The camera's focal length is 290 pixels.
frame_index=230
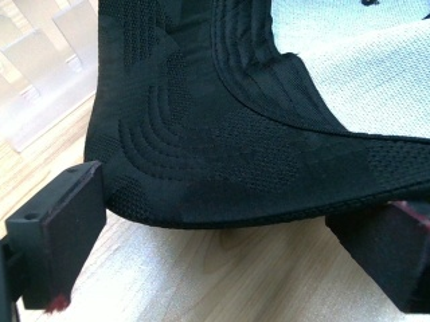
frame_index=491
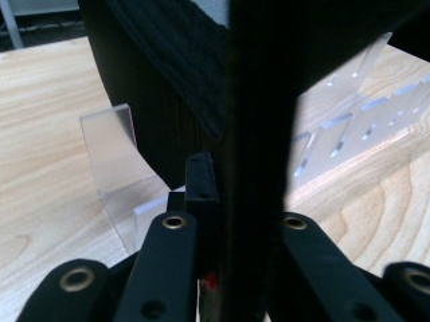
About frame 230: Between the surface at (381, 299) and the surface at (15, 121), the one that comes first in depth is the surface at (381, 299).
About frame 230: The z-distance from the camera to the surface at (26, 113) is 19.5 centimetres.
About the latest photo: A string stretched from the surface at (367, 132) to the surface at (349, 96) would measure 11.4 centimetres.
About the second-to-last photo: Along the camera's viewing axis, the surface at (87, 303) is 14.3 centimetres out.
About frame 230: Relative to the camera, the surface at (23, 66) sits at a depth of 17.9 centimetres.
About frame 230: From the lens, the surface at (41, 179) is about 19.0 centimetres away.
